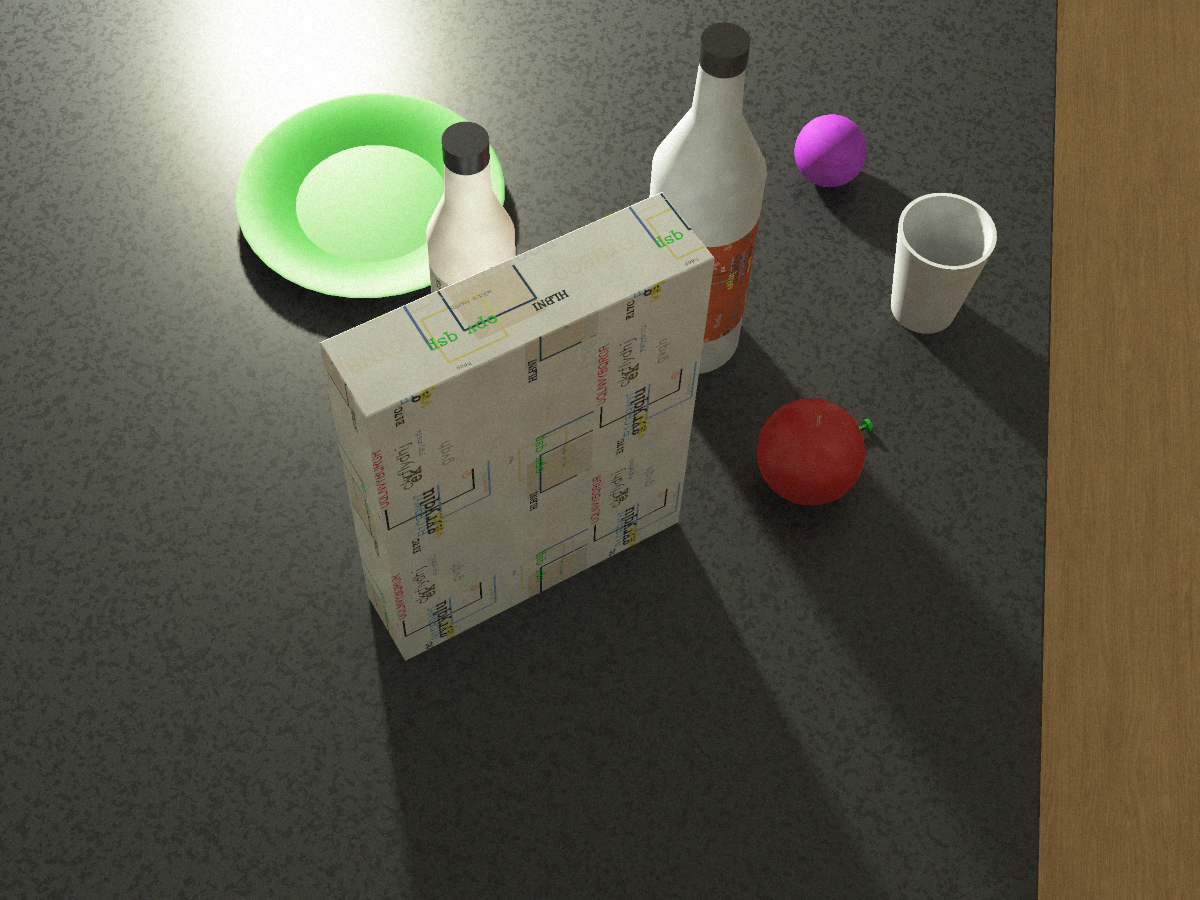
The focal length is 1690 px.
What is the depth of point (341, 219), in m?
1.315
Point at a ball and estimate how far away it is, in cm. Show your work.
Location: (830, 150)
Edge pixels: (795, 151), (866, 151)
Size in the image = 866 − 795 = 71 px
Physical size ≈ 5.5 cm
Distance from the camera = focal length × physical size ÷ size in the image = 1690 × 5.5 ÷ 71 = 130.9 cm
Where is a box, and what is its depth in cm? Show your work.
Location: (521, 420)
Edge pixels: (351, 506), (701, 352)
Size in the image = √((701 − 351)² + (506 − 352)²) = 382 px
Physical size ≈ 22.9 cm
Distance from the camera = focal length × physical size ÷ size in the image = 1690 × 22.9 ÷ 382 = 101.3 cm
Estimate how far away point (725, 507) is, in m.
1.193
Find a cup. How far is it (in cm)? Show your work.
Location: (943, 242)
Edge pixels: (897, 319), (966, 198)
Size in the image = √((966 − 897)² + (319 − 198)²) = 139 px
Physical size ≈ 10.3 cm
Distance from the camera = focal length × physical size ÷ size in the image = 1690 × 10.3 ÷ 139 = 125.2 cm
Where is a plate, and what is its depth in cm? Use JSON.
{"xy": [350, 193], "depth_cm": 132.9}
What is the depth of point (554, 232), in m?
1.320
